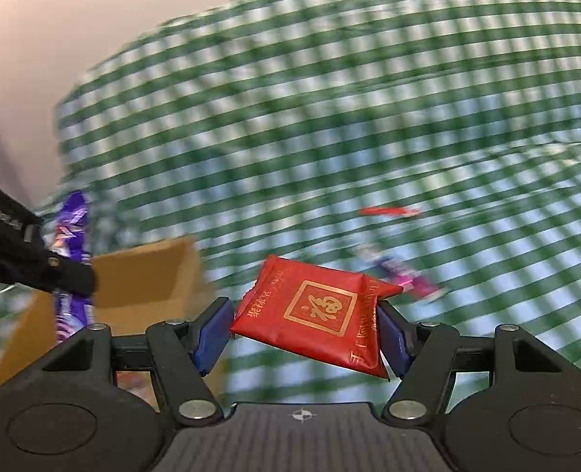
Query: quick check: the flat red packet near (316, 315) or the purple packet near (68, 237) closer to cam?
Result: flat red packet
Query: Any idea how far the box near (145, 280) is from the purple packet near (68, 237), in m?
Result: 0.35
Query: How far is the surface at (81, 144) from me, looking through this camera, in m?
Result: 0.69
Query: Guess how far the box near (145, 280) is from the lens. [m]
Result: 0.52
